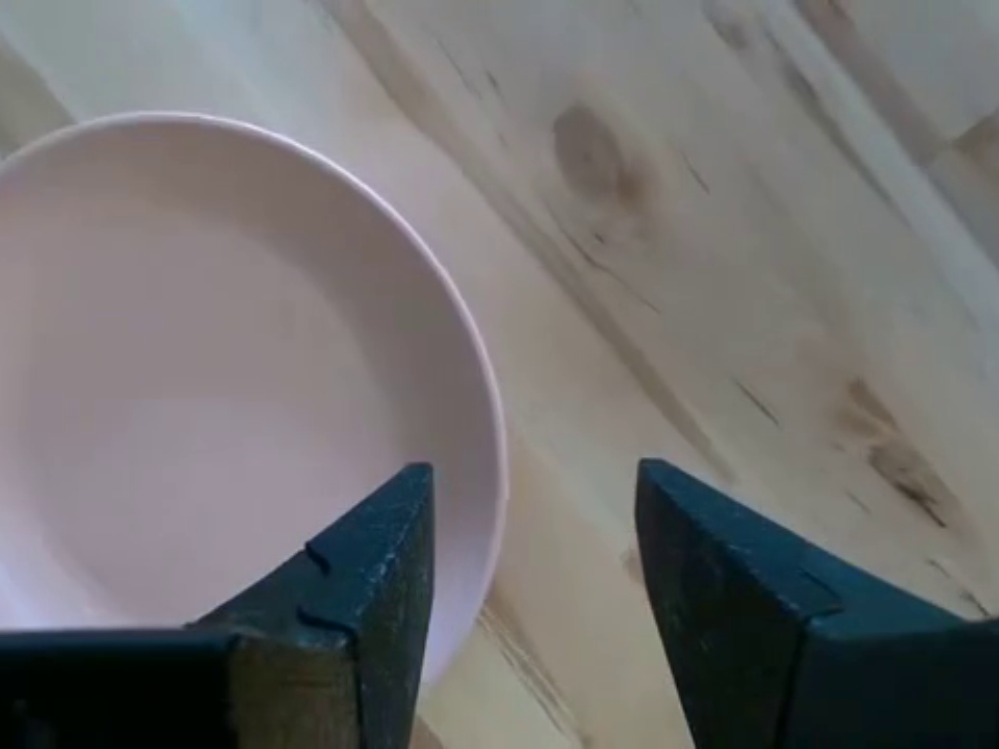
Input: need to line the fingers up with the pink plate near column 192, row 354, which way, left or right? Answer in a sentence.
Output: With respect to the fingers, the pink plate near column 192, row 354 is located on the left.
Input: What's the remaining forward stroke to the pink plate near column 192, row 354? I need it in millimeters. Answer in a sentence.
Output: The forward distance from the fingertips along the tool axis to the pink plate near column 192, row 354 is 109 millimeters.
